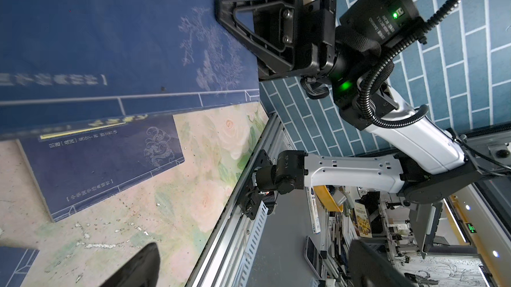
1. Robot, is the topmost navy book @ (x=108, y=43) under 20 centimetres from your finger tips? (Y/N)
Y
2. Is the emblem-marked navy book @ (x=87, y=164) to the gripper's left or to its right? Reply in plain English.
Left, that's it.
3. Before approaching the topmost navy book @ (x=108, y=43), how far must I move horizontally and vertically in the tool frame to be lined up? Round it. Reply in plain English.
The sideways and vertical offset from the gripper's axis to the topmost navy book @ (x=108, y=43) is 7 centimetres to the left and 8 centimetres up.
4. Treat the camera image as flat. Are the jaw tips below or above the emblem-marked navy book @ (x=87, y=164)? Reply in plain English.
In the camera image, the jaw tips are below the emblem-marked navy book @ (x=87, y=164).
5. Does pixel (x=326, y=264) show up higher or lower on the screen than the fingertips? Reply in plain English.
In the shot, pixel (x=326, y=264) appears lower than the fingertips.
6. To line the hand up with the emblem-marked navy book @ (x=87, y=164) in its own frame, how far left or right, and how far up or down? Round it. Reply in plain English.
It's 21 centimetres to the left and 5 centimetres down.
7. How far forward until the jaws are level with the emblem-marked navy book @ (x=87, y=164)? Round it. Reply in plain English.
That'd be 15 centimetres.
